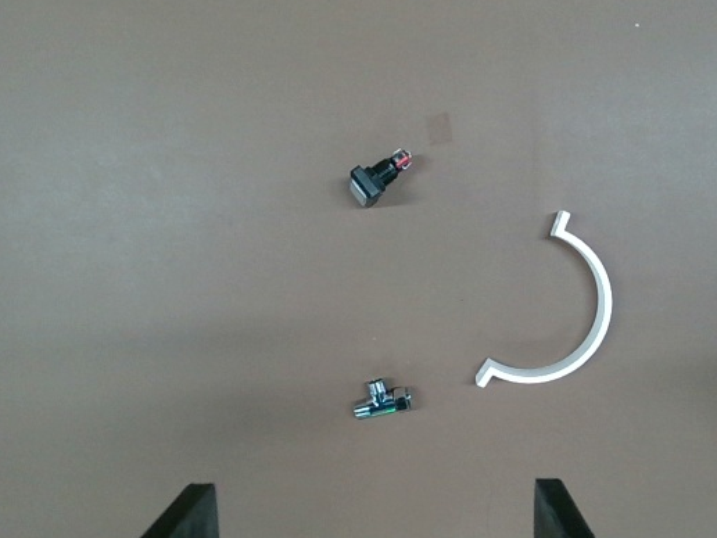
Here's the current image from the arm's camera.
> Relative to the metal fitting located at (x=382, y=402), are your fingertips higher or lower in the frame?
lower
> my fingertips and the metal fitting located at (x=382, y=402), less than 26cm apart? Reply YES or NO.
NO
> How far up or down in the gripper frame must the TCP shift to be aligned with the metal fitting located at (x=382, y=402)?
down 8.8cm
